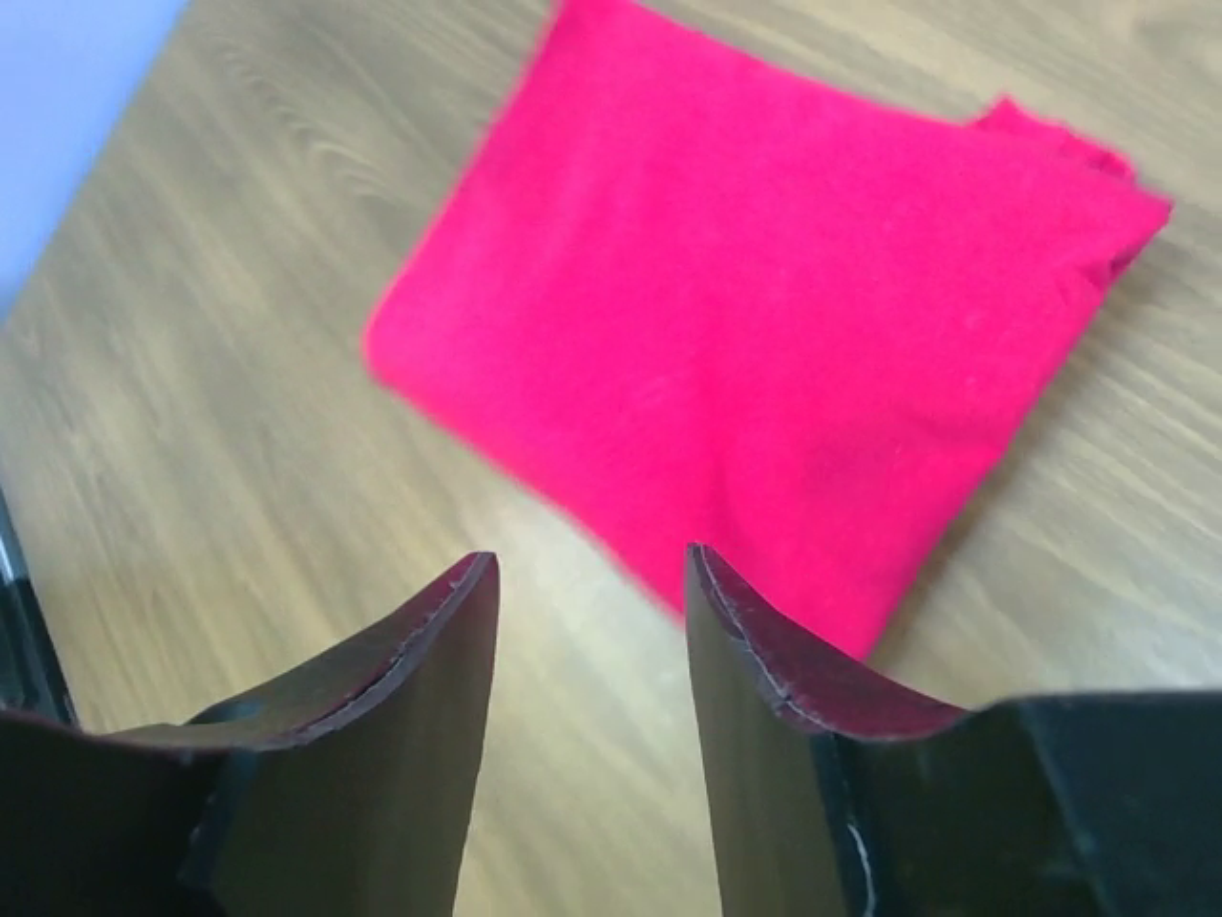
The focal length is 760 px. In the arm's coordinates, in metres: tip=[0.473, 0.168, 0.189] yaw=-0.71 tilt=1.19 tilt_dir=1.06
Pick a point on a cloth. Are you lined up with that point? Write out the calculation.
Cloth: at (745, 306)
Spot straight below the gripper: (789, 609)
Offset right in the picture ≈ 0.000 m
Offset up in the picture ≈ 0.110 m
Picture right, in the arm's axes = (cos(yaw), sin(yaw)) = (cos(-0.71), sin(-0.71)) = (0.758, -0.652)
Picture up, in the arm's axes = (-sin(yaw), cos(yaw)) = (0.652, 0.758)
Move = offset right × picture right + offset up × picture up = 0.000 × (0.758, -0.652) + 0.110 × (0.652, 0.758) = (0.072, 0.083) m
New position = tip + move = (0.473, 0.168) + (0.072, 0.083) = (0.545, 0.251) m
Distance to move = √(0.072² + 0.083²) = 0.110 m
Lined up (within 0.02 m)? 0.110 ≥ 0.02, so no
